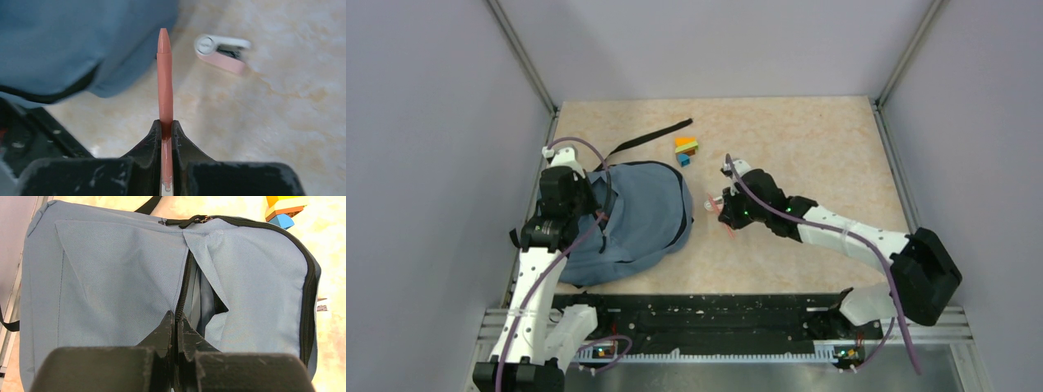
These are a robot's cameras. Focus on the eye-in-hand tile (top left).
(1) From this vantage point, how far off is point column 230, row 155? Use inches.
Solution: Maybe 9.4 in.
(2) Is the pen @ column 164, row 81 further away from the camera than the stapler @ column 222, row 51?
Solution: no
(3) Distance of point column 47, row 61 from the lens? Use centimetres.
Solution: It's roughly 21.4 cm from the lens.
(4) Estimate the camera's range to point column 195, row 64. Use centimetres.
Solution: About 25.0 cm.
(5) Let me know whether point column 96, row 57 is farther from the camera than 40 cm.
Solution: no
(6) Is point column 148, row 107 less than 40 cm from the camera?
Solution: yes
